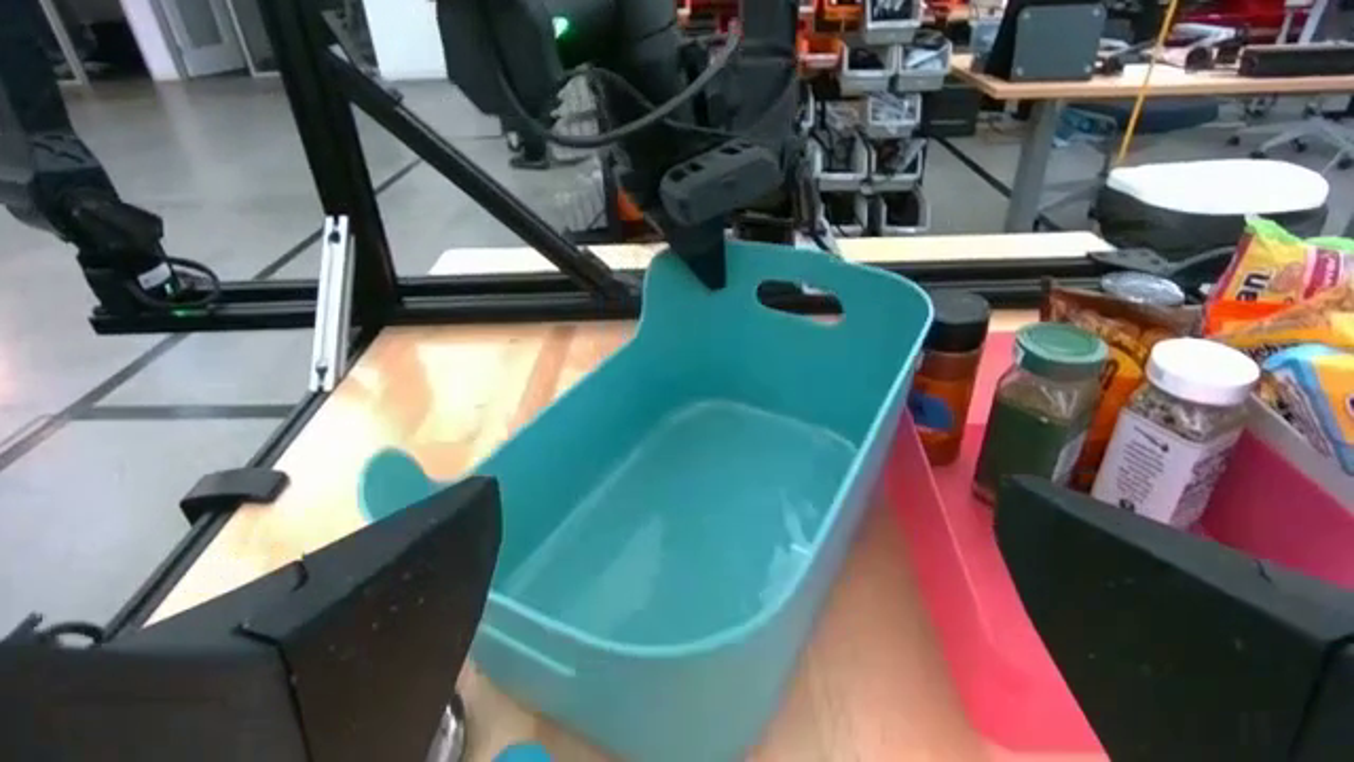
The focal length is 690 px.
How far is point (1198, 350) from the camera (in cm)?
34.2
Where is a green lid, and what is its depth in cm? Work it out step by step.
Pixel: (1060, 350)
Endpoints: (1018, 351), (1107, 351)
Size in the image = 1107 − 1018 = 89 px
Actual size ≈ 4.3 cm
Distance = focal length × actual size ÷ size in the image = 690 × 4.3 ÷ 89 = 33.3 cm
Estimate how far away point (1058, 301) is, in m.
0.397
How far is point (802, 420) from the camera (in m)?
0.473
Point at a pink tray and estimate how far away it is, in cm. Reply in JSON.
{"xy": [1022, 710], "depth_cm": 26.2}
